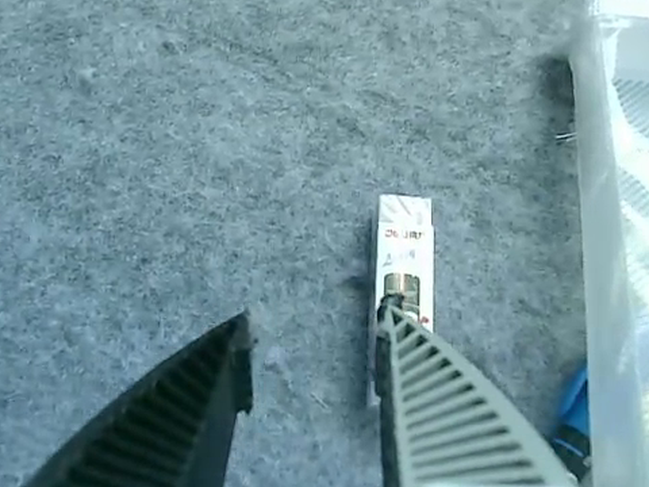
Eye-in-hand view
**Question:** How far apart are the spot at (87,382) and the spot at (392,360) in real space, point to point? Give it in cm.
**Answer:** 9.9 centimetres

**Question:** Determine whether the spot at (280,12) or the spot at (138,372) is closer to the camera.
**Answer:** the spot at (138,372)

**Question:** camera to the spot at (392,360) distance pls
Give it in cm.
**Answer:** 11.6 centimetres

**Question:** what depth is the spot at (580,61) at
Give it in cm.
**Answer:** 19.7 centimetres

**Question:** Check whether the distance from the camera to the spot at (87,382) exceeds 10 centimetres. Reply YES or NO.
**Answer:** YES

**Question:** In three-dimensional space, how far apart are the spot at (280,12) and the spot at (580,61)? Give it in cm.
**Answer:** 10.0 centimetres

**Question:** distance from camera to the spot at (181,456)? Give it in cm.
**Answer:** 9.3 centimetres

